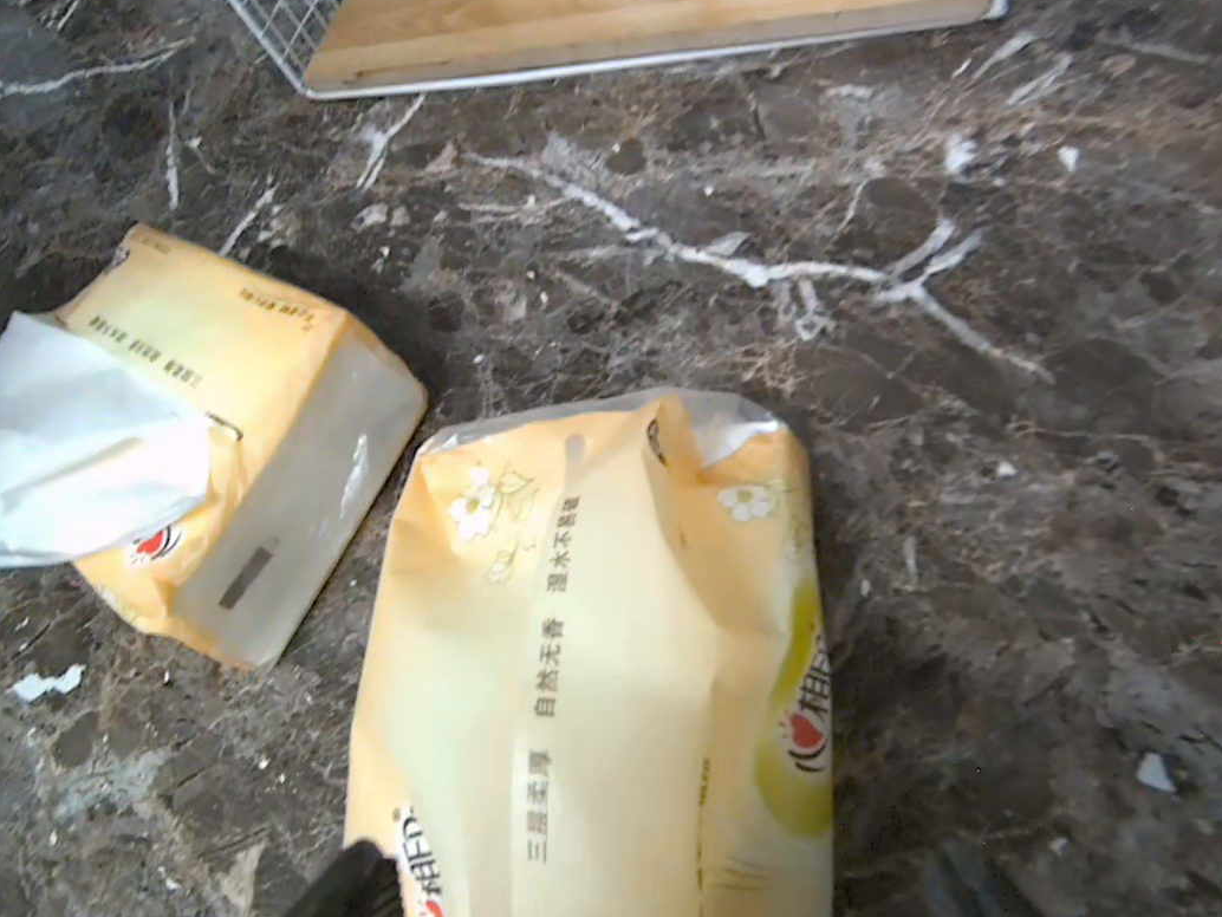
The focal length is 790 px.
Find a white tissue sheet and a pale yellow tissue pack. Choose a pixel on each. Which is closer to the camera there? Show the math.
White tissue sheet: at (72, 454), depth ≈ 21.8 cm
Pale yellow tissue pack: at (592, 720), depth ≈ 13.9 cm
Compare the depths: 13.9 < 21.8
Answer: pale yellow tissue pack
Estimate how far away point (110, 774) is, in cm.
24.2
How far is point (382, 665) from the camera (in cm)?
16.5
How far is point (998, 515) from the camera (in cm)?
19.3
